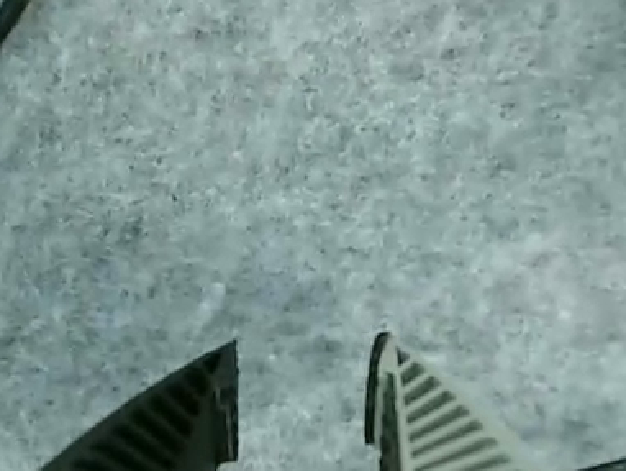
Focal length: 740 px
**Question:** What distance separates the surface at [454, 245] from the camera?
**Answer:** 13.3 centimetres.

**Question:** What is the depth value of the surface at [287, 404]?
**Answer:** 13.6 centimetres.

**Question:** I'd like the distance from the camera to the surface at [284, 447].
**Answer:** 13.7 centimetres.

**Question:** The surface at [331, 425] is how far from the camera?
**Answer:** 13.6 centimetres.

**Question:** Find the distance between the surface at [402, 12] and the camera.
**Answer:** 13.2 centimetres.

